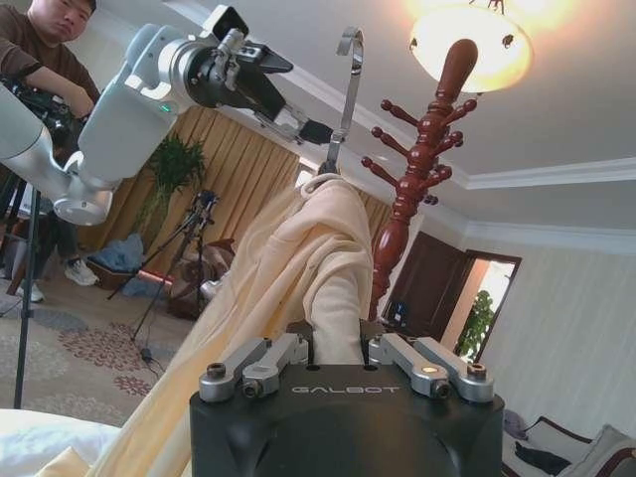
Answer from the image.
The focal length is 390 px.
At what distance from the camera does pixel (573, 128) appear? Answer in a sentence.
Pixel (573, 128) appears at a camera distance of 2.63 meters.
i need the depth for pixel (596, 342)
Answer in a sentence.
The z-distance from the camera to pixel (596, 342) is 3.37 meters.
From this vantage point, how far off is pixel (605, 327)? Answer in a sentence.
The depth of pixel (605, 327) is 3.36 meters.
Depth-wise, pixel (493, 245) or pixel (516, 96): which comes first? Answer in a sentence.
Between pixel (493, 245) and pixel (516, 96), the one closer to the camera is pixel (516, 96).
What is the depth value of pixel (633, 200)? Answer in a sentence.
Along the camera's viewing axis, pixel (633, 200) is 2.94 meters out.
Estimate the camera's range to pixel (558, 68). Answer in a sentence.
Pixel (558, 68) has a depth from the camera of 2.18 meters.
How far apart, point to point, are pixel (558, 68) and pixel (633, 200)? Answer in a sentence.
A straight line from pixel (558, 68) to pixel (633, 200) would be 1.46 meters long.
